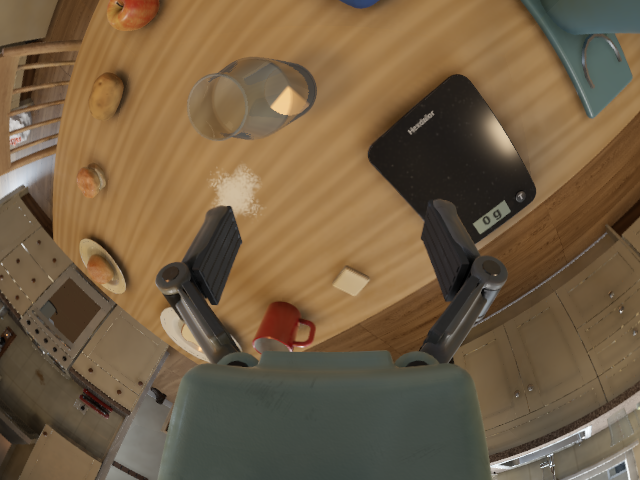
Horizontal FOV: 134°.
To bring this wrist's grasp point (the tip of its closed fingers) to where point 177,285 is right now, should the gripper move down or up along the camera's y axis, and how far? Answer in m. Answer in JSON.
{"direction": "down", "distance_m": 0.027}

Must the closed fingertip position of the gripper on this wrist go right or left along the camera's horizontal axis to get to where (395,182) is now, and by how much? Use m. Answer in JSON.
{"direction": "right", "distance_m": 0.094}

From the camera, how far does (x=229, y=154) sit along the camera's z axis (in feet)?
1.236

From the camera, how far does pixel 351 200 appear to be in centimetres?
38.9

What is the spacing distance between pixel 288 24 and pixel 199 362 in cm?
92.1

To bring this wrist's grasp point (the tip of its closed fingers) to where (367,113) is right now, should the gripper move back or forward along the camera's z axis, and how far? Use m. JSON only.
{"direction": "forward", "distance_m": 0.181}

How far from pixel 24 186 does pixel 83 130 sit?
9.152 ft

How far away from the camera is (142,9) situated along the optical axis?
220 millimetres

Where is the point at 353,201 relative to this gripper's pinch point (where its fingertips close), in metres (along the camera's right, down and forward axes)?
(0.043, -0.046, 0.253)

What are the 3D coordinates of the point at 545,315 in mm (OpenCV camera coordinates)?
(1215, 407, 1079)

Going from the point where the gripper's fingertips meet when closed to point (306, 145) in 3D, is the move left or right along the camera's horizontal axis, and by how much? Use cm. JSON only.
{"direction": "left", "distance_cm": 2.3}

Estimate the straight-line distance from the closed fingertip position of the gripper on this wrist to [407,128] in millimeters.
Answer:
232

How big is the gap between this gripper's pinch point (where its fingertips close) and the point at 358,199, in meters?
0.260

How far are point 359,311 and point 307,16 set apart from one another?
19.45 inches

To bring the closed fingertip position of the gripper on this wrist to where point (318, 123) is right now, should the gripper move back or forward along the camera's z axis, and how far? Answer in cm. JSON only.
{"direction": "forward", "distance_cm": 19.9}

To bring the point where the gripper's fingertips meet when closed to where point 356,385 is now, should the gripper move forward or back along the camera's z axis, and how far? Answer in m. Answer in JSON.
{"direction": "back", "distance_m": 0.086}

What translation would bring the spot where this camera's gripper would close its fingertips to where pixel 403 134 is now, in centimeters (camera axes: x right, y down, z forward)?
(9.7, -12.0, 17.2)

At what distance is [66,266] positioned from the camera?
1.637 meters

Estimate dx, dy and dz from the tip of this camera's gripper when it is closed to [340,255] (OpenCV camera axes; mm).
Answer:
(28, 35, 310)

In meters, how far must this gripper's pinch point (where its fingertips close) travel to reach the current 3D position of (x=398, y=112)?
0.248
